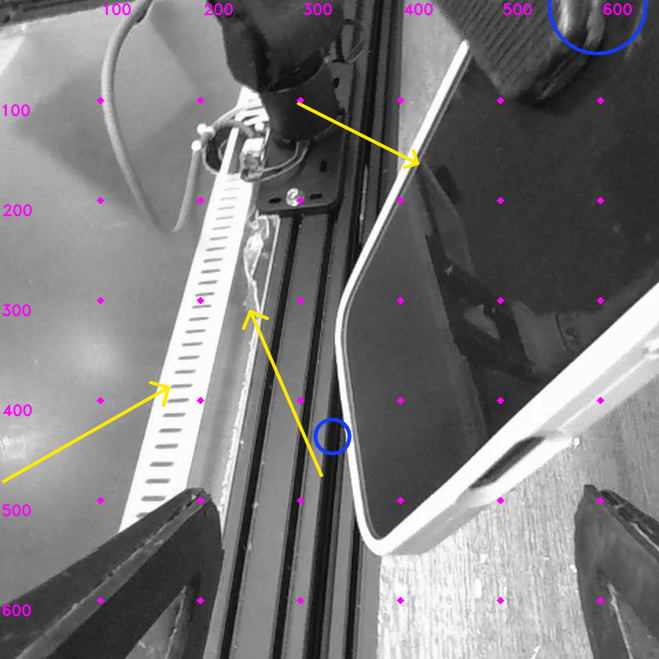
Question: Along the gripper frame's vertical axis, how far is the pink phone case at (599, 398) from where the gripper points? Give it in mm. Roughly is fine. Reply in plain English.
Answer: 33 millimeters up relative to the gripper axis.

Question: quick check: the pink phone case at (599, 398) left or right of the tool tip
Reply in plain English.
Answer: Right, as far as I can tell.

